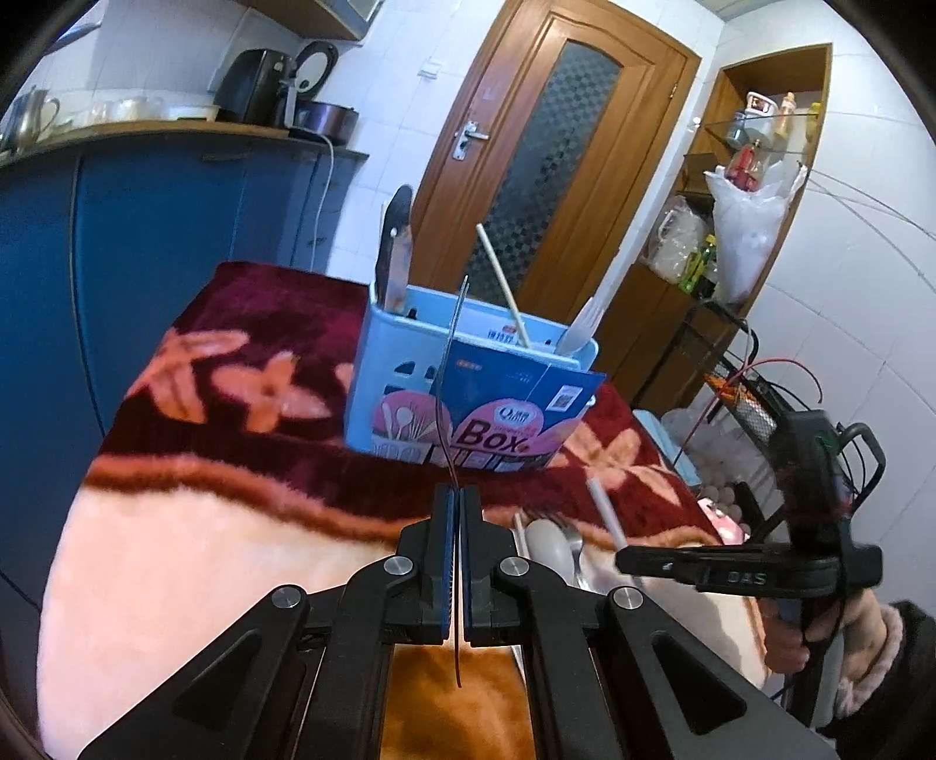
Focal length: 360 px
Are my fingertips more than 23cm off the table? No.
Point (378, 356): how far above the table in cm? 7.6cm.
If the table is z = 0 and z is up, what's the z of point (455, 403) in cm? 6.1cm.
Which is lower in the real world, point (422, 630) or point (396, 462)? Point (396, 462).
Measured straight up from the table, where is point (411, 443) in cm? 1.7cm.
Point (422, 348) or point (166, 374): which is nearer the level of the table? Point (166, 374).
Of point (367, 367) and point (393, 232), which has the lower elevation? Point (367, 367).
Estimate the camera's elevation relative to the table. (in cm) 18.7cm.
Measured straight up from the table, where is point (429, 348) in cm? 9.3cm.
